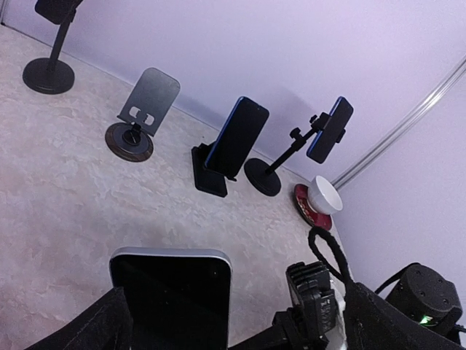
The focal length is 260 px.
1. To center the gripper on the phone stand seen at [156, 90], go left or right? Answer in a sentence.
To bring the tool in line with the phone stand seen at [156, 90], nudge it left.
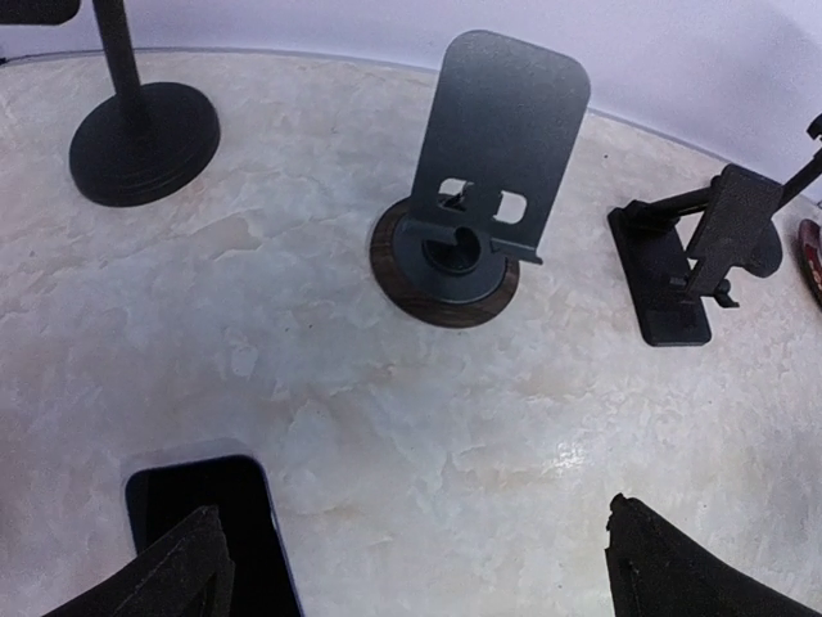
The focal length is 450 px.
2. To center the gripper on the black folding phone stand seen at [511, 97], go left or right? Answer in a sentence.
To bring the tool in line with the black folding phone stand seen at [511, 97], nudge it right.
